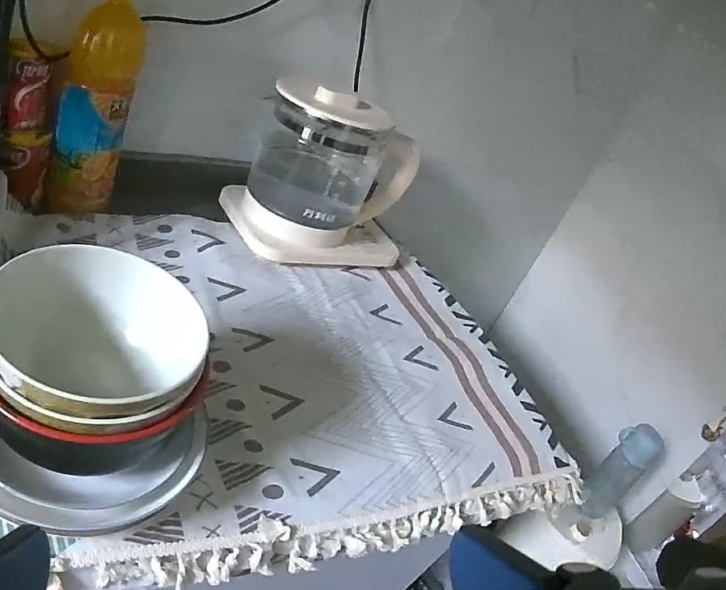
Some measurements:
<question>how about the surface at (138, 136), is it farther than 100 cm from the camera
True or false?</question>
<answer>false</answer>
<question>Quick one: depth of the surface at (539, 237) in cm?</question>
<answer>132.4 cm</answer>
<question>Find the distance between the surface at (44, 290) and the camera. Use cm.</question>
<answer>39.1 cm</answer>
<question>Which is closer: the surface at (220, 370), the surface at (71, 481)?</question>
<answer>the surface at (71, 481)</answer>
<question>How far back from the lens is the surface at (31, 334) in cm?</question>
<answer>38.1 cm</answer>
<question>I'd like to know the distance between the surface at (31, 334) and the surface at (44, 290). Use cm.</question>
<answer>3.3 cm</answer>
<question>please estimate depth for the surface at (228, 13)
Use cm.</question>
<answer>68.0 cm</answer>
